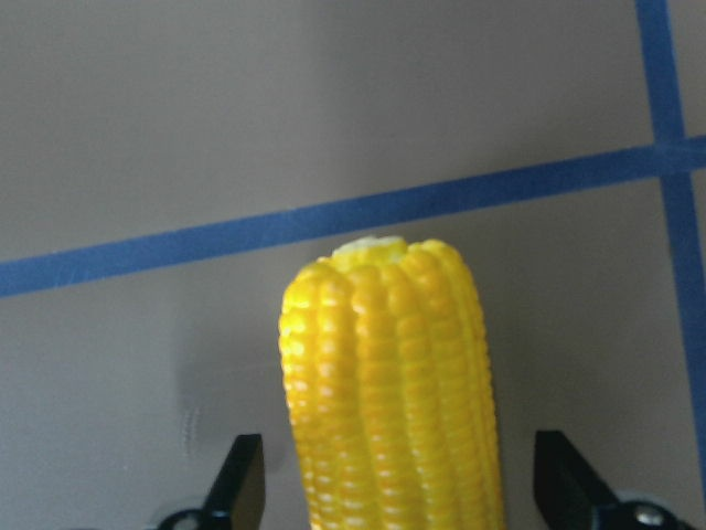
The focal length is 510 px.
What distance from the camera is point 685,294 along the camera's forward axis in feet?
0.514

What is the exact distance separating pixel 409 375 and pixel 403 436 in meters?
0.014

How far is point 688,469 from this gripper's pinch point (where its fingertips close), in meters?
0.093

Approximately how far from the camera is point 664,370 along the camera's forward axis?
0.518 feet

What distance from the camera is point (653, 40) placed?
0.491ft

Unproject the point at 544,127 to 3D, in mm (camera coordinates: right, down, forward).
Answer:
(55, -40, 150)

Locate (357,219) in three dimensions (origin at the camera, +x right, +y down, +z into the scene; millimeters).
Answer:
(0, -13, 149)

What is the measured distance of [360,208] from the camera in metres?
0.149

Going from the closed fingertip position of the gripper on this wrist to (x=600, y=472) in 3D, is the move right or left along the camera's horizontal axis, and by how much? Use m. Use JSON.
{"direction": "right", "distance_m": 0.064}

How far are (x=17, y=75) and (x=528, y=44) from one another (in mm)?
145

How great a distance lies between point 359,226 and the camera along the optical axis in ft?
0.490

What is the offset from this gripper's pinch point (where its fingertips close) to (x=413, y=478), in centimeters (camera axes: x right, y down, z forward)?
(0.1, -1.0, -4.6)

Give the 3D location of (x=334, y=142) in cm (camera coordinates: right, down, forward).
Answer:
(-0.7, -3.5, 14.7)

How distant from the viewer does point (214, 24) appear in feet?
0.468

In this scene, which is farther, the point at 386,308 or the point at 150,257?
the point at 150,257

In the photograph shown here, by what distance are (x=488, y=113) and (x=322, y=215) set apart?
0.186 ft

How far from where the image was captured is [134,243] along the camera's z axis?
0.480 ft

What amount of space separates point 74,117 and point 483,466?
14.2 cm

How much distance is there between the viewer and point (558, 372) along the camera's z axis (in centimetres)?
15.6

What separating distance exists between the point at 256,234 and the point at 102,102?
0.056 m

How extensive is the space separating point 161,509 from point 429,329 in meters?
0.102

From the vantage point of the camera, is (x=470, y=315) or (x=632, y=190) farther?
(x=632, y=190)

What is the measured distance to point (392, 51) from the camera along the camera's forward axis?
0.146m

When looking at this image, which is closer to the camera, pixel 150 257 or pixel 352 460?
pixel 352 460
